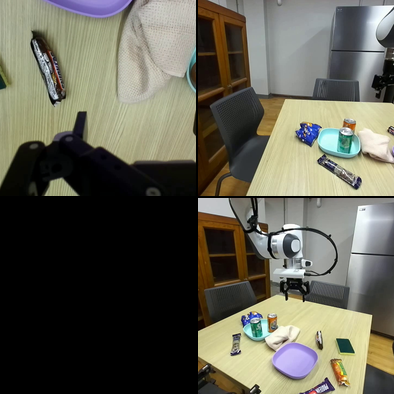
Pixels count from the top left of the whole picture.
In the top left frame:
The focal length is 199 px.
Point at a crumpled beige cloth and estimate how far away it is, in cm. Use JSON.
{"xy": [159, 46], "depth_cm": 29.4}
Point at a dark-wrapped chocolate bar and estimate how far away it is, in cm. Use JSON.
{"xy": [49, 72], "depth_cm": 36.1}
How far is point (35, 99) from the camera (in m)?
0.41
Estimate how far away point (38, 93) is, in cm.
40.3
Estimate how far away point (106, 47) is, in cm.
36.2
